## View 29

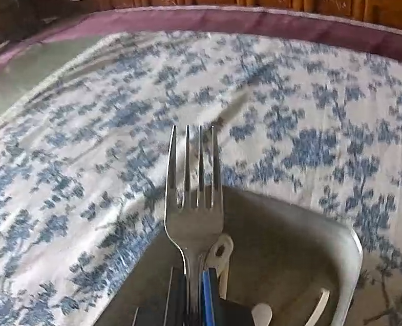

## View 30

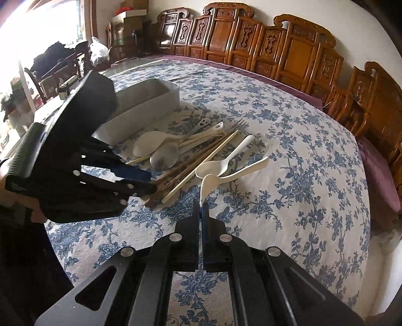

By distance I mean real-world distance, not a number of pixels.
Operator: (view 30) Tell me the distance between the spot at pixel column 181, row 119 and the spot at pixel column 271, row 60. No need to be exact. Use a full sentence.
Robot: The estimated distance from the spot at pixel column 271, row 60 to the spot at pixel column 181, row 119 is 113 centimeters.
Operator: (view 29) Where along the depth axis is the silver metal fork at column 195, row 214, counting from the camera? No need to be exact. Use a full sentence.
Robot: As far as I can tell, the silver metal fork at column 195, row 214 is 15 centimeters from the camera.
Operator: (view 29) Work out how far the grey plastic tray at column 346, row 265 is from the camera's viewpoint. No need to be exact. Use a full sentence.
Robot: The depth at the grey plastic tray at column 346, row 265 is 18 centimeters.
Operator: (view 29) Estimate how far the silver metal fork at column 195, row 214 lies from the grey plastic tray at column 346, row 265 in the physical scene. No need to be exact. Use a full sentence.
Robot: The distance from the grey plastic tray at column 346, row 265 to the silver metal fork at column 195, row 214 is 11 centimeters.
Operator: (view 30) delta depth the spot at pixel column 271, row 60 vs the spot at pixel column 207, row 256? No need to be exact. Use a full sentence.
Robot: The distance from the camera to the spot at pixel column 271, row 60 exceeds that to the spot at pixel column 207, row 256 by 83 centimeters.
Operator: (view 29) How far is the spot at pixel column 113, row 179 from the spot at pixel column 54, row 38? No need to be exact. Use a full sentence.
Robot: A string stretched from the spot at pixel column 113, row 179 to the spot at pixel column 54, row 38 would measure 117 centimeters.
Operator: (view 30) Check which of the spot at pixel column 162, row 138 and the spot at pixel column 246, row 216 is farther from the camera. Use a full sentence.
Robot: As for the spot at pixel column 162, row 138 and the spot at pixel column 246, row 216, the farther away is the spot at pixel column 162, row 138.
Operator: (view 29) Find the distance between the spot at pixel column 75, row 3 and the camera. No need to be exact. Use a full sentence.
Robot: The range from the camera to the spot at pixel column 75, row 3 is 145 centimeters.
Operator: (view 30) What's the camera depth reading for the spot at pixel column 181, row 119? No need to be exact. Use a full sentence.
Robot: The estimated depth of the spot at pixel column 181, row 119 from the camera is 32 centimeters.
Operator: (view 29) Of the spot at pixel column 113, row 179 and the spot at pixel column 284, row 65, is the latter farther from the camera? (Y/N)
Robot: Y
